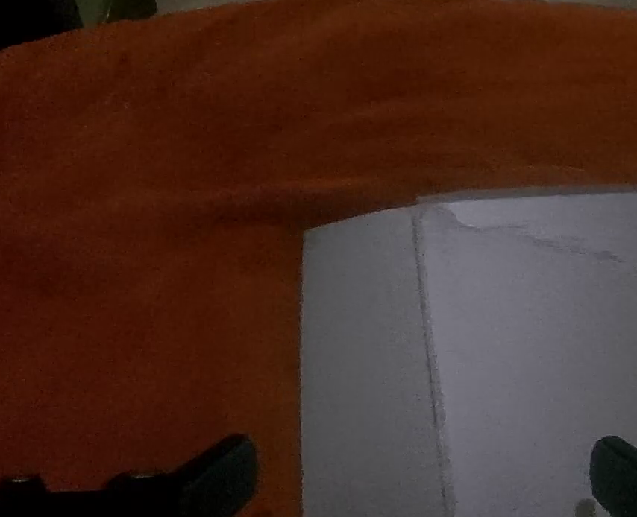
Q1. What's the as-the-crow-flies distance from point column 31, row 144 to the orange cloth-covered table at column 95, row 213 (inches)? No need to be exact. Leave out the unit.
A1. 3

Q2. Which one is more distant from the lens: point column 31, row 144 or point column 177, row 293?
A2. point column 31, row 144

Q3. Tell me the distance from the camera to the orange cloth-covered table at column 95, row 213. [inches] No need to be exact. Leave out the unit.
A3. 10

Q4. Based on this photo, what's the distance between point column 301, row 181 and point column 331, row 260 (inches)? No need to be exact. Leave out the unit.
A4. 2

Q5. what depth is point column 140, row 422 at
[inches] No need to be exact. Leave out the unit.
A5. 7

